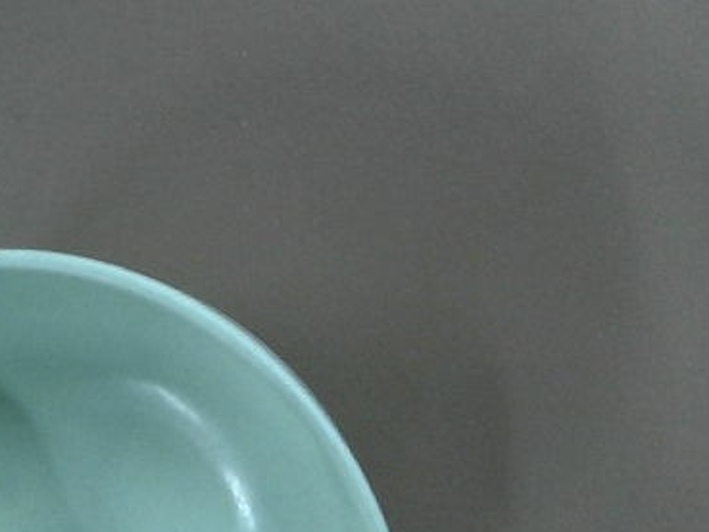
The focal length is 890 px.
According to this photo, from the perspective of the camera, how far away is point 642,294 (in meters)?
0.193

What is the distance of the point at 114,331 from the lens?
16.9 centimetres

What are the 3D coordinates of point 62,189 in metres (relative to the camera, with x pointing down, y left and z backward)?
(-0.018, 0.068, -0.200)

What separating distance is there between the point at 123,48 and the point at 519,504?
0.133m

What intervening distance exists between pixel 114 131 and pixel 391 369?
0.082 m

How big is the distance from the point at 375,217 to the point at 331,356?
3.2 cm

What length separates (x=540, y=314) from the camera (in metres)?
0.195

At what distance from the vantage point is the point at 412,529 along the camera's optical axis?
0.658 ft

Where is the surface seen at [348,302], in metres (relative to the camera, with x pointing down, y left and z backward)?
(0.008, 0.001, -0.197)

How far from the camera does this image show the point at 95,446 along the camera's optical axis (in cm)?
19.2

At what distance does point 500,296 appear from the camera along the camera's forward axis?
0.195 meters

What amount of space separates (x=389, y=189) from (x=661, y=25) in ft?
0.213

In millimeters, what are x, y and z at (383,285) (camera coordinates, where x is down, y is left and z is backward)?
(4, -6, -197)

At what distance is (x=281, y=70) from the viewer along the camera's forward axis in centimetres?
19.4

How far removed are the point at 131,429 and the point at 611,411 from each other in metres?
0.102

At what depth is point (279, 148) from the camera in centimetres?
19.6

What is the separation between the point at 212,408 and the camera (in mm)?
187
